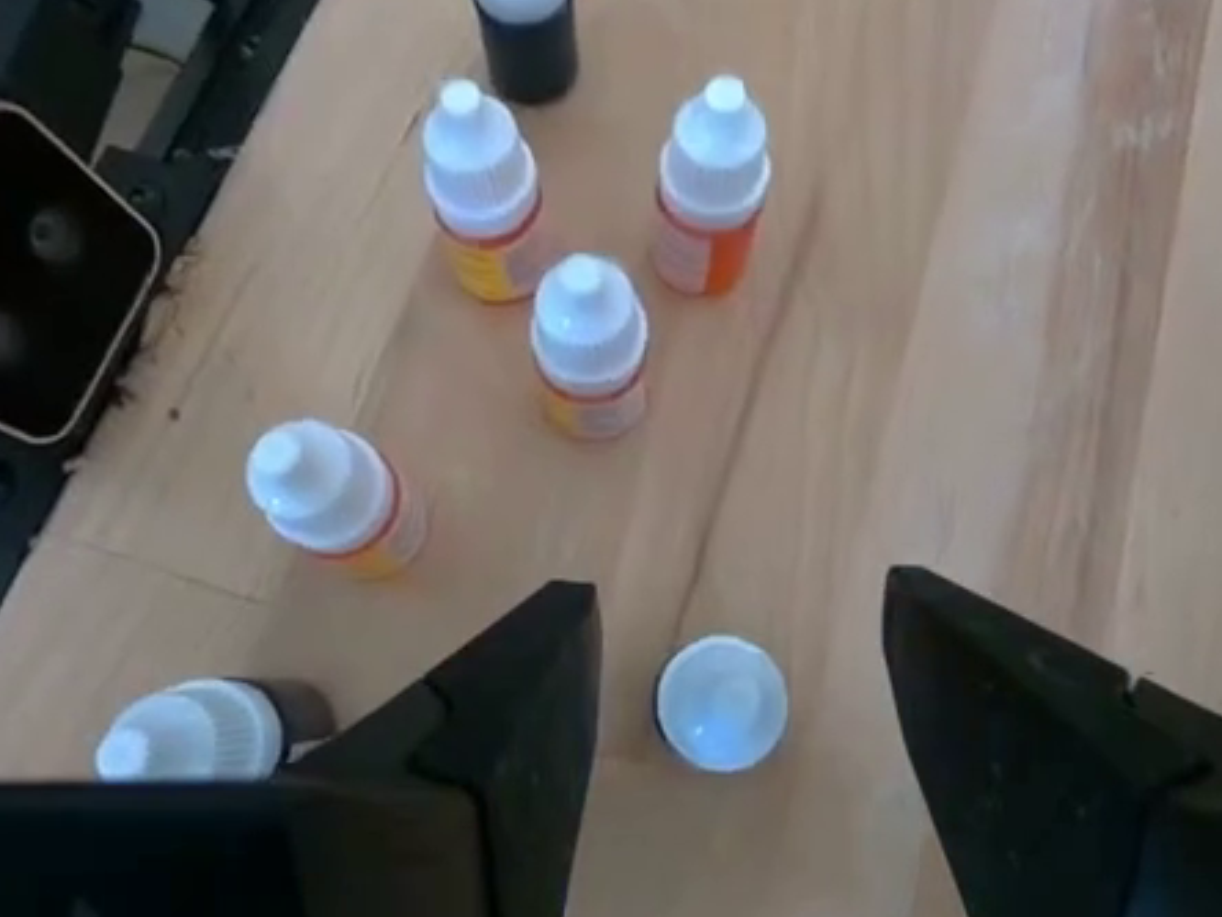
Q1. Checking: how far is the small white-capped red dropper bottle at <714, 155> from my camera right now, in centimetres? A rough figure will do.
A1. 14 centimetres

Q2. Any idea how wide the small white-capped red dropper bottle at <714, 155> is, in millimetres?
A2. 17 millimetres

